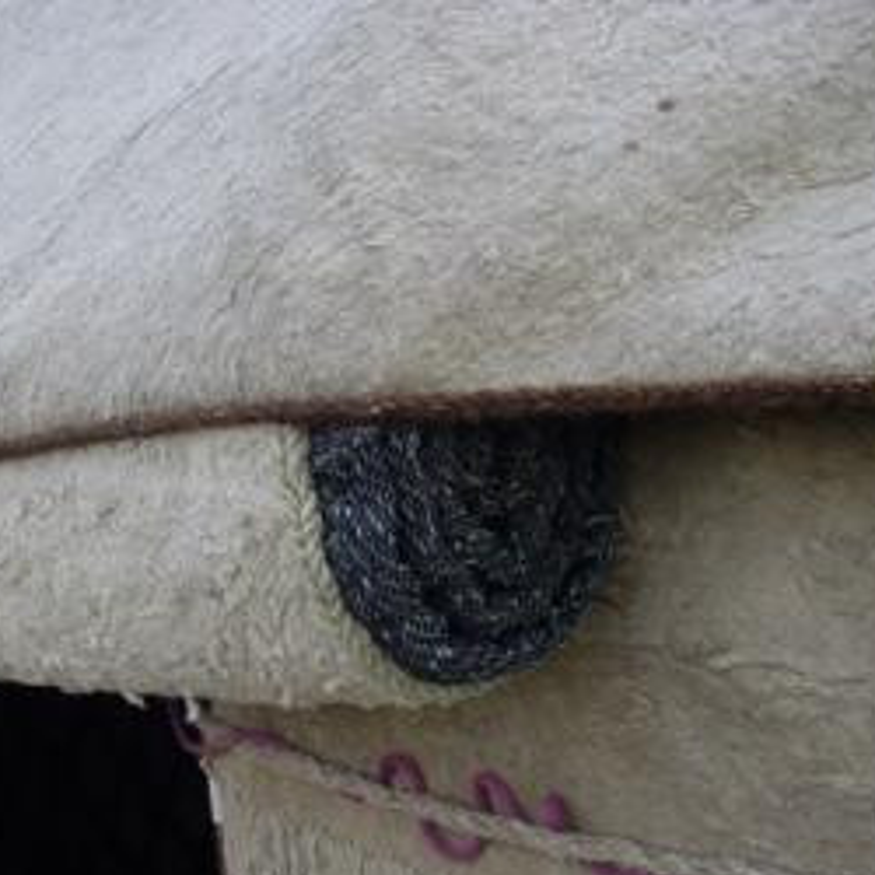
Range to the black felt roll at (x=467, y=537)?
It's about 212.7 centimetres away.
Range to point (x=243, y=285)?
It's about 211.4 centimetres away.
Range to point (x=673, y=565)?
It's about 223.4 centimetres away.
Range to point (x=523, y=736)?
It's about 243.0 centimetres away.
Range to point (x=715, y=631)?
It's about 221.1 centimetres away.
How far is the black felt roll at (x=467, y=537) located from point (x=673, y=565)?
approx 20.3 centimetres
